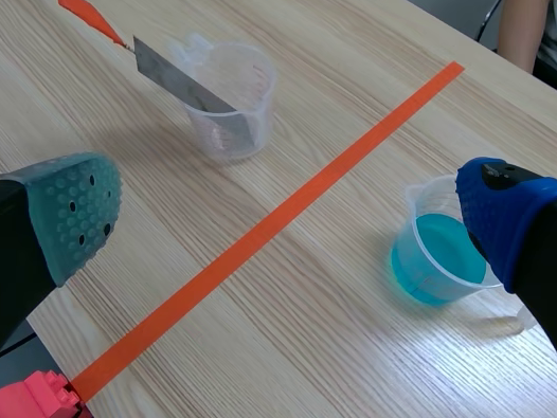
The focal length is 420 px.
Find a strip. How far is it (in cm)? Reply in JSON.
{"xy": [187, 296], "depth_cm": 34.6}
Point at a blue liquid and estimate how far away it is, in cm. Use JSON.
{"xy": [444, 235], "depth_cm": 37.3}
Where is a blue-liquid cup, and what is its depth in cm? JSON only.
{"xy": [439, 279], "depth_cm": 30.5}
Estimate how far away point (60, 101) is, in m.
0.447
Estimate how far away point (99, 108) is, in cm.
44.7
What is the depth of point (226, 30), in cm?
54.2
